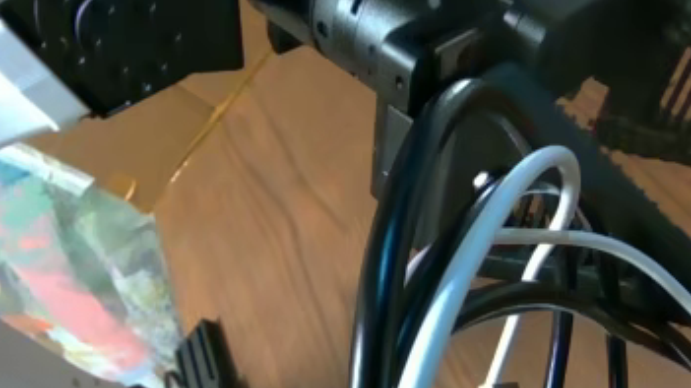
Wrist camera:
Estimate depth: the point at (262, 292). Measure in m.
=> 0.721 metres
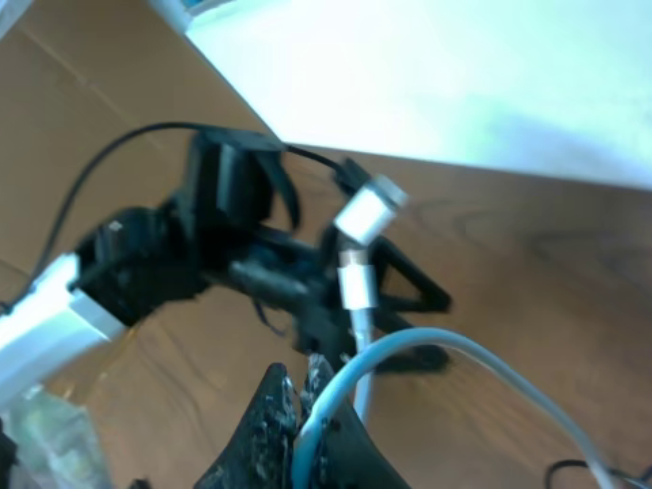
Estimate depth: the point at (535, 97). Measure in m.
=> 0.533 metres
